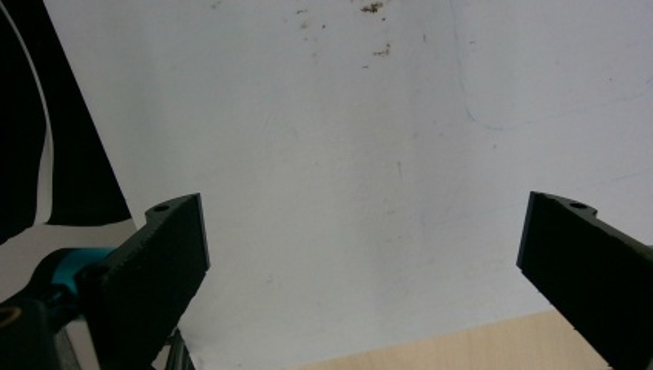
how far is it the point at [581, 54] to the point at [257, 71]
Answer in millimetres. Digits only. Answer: 263
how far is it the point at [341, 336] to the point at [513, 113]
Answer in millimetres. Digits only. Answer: 260
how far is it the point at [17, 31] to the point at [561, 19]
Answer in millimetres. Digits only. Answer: 492
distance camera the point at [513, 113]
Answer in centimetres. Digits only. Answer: 28.1
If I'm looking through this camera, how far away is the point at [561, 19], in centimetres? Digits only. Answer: 26.4
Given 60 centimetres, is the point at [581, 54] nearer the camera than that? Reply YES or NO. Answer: YES
